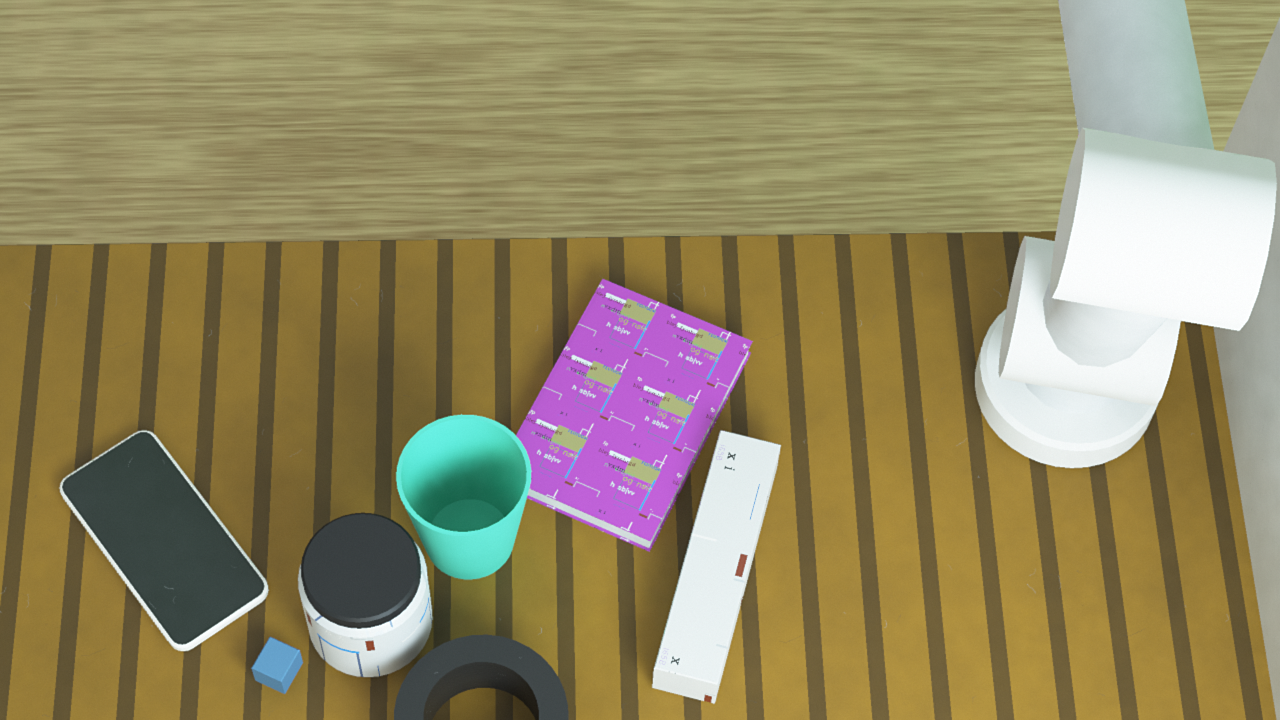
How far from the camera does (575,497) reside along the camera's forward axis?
173.1cm

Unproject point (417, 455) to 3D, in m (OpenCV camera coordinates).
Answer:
(-0.150, 0.065, 1.668)

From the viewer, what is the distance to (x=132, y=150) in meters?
2.721

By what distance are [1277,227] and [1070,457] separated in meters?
0.220

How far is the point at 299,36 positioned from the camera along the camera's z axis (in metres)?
2.799

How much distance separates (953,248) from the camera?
1.857 metres

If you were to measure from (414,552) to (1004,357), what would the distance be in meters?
0.428

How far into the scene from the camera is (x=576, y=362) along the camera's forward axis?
5.847 ft

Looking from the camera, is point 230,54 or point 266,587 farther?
point 230,54

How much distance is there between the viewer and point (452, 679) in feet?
5.415

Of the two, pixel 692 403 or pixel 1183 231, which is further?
pixel 692 403

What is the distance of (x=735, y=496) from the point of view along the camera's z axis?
1713 mm

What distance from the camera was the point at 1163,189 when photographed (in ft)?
4.540

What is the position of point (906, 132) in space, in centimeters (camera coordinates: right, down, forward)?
(29.8, -25.4, 275.7)

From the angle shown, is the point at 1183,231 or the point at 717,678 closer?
the point at 1183,231

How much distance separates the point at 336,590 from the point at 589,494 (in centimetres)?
21.2

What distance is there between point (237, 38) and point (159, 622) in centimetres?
123.9
